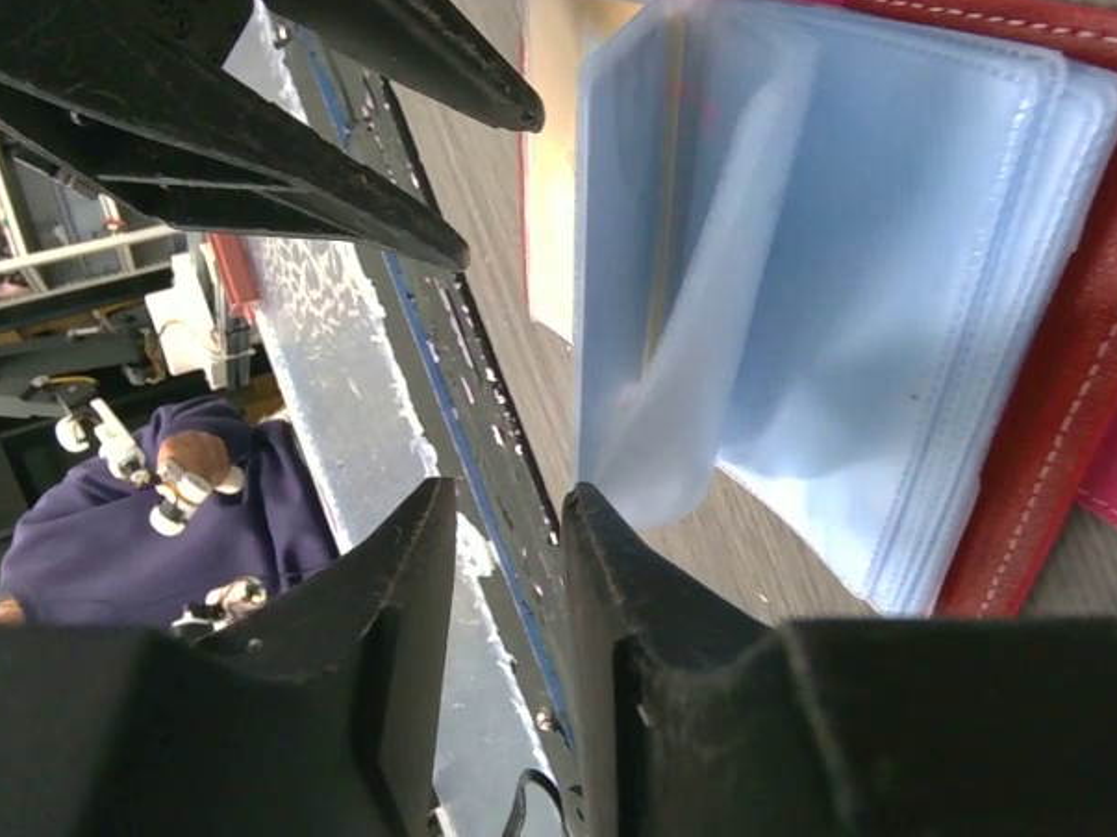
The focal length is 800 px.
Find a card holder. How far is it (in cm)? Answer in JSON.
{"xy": [947, 156], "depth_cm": 10.7}
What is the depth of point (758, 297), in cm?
14.8
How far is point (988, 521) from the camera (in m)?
0.13
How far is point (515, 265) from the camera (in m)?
0.26
